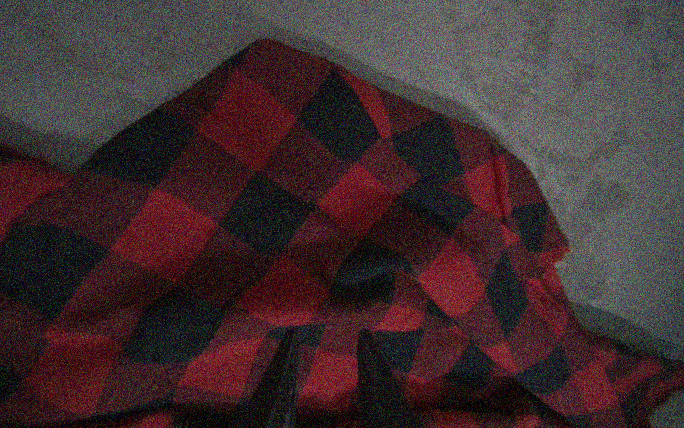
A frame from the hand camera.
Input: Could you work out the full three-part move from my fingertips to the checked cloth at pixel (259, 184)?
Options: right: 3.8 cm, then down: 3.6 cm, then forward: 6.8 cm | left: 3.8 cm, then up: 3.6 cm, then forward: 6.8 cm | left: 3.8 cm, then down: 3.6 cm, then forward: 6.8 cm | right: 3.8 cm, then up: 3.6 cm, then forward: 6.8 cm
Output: left: 3.8 cm, then up: 3.6 cm, then forward: 6.8 cm
